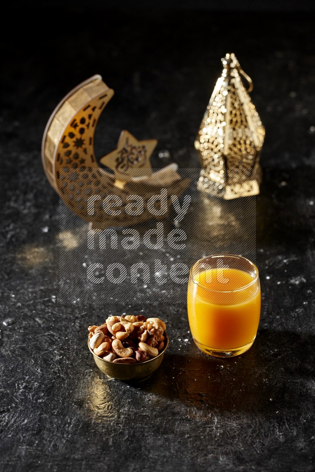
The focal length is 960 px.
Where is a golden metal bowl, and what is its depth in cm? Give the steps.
Pixel: (130, 368)
Edges: (99, 369), (161, 361)
Size in pixels = sqrt((161 - 99)^2 + (369 - 361)^2) = 63 px
Actual size: about 6.2 cm
Distance from the camera = focal length * actual size / size in pixels = 960 * 6.2 / 63 = 94.5 cm
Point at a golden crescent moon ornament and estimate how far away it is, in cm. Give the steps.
Pixel: (84, 165)
Edges: (56, 108), (149, 217)
Size in pixels = sqrt((149 - 56)^2 + (217 - 108)^2) = 143 px
Actual size: about 18.0 cm
Distance from the camera = focal length * actual size / size in pixels = 960 * 18.0 / 143 = 120.8 cm
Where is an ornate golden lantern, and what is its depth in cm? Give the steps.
Pixel: (230, 137)
Edges: (228, 199), (231, 53)
Size in pixels = sqrt((231 - 228)^2 + (199 - 53)^2) = 146 px
Actual size: about 18.9 cm
Distance from the camera = focal length * actual size / size in pixels = 960 * 18.9 / 146 = 124.3 cm
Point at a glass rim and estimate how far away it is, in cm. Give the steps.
Pixel: (225, 255)
Edges: (189, 271), (258, 273)
Size in pixels = sqrt((258 - 189)^2 + (273 - 271)^2) = 69 px
Actual size: about 7.1 cm
Distance from the camera = focal length * actual size / size in pixels = 960 * 7.1 / 69 = 98.8 cm
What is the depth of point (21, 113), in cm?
160.0
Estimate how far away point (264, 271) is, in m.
1.15
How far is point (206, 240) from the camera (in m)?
1.22
